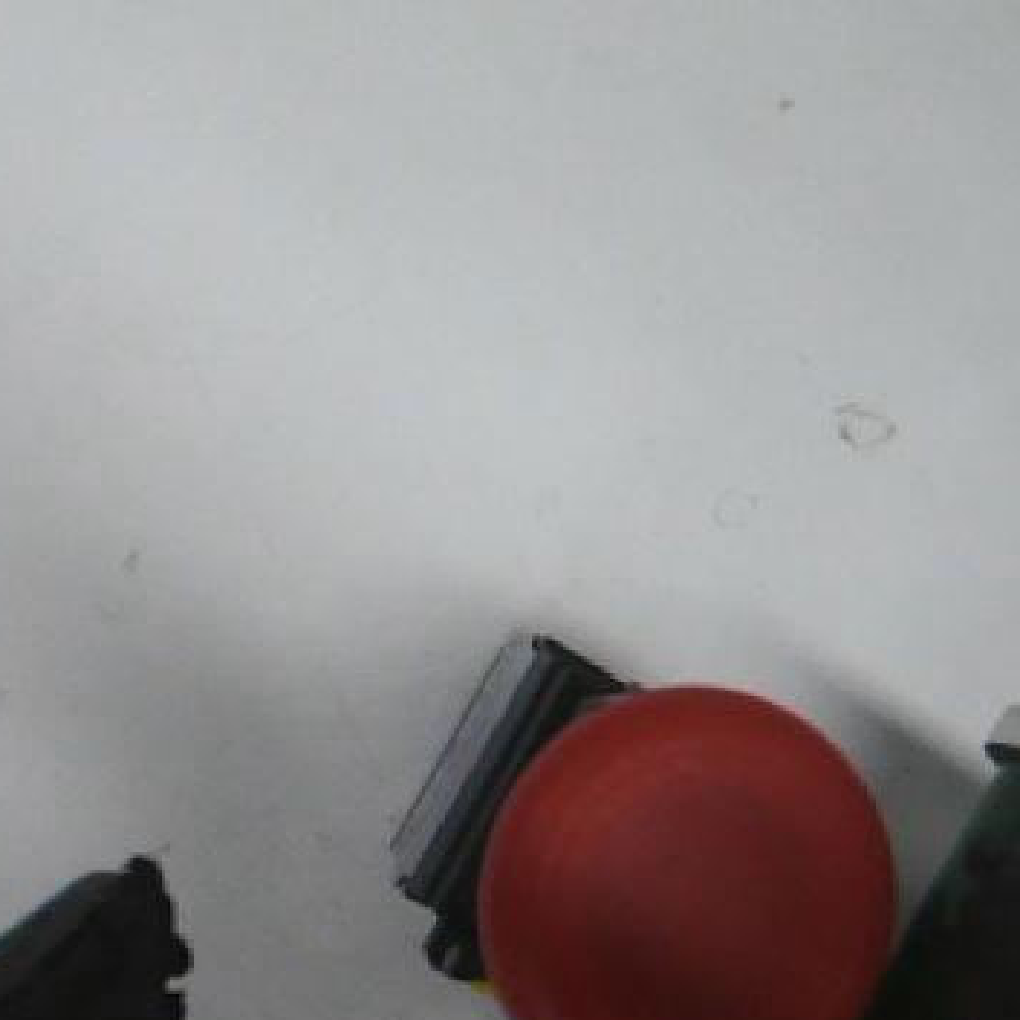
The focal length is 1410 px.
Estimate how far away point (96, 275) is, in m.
0.19
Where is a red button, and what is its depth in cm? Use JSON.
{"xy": [689, 902], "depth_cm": 12.5}
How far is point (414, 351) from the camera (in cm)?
19.6
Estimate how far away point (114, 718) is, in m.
0.19
